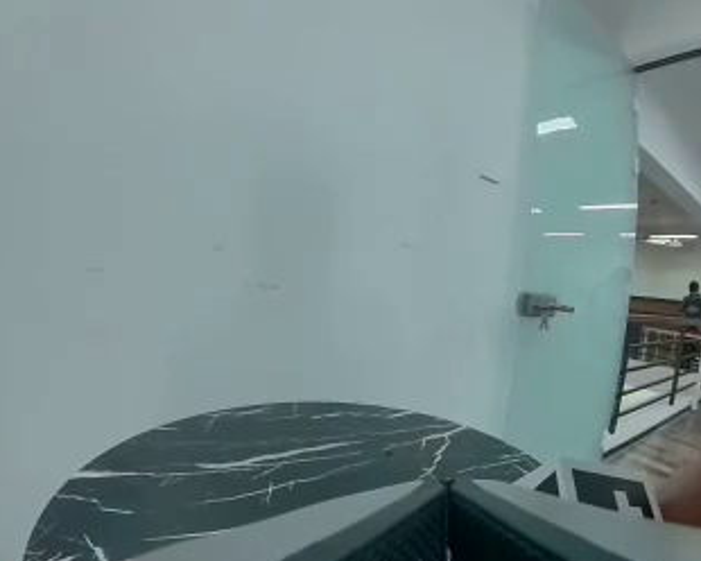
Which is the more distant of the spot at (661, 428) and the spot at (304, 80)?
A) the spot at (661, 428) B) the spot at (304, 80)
A
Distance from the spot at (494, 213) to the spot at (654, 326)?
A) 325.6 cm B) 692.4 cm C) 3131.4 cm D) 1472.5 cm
A
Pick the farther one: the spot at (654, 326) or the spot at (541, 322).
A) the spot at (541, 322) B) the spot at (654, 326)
B
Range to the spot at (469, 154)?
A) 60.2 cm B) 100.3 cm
B
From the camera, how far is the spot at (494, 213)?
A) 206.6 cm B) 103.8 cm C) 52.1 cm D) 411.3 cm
B
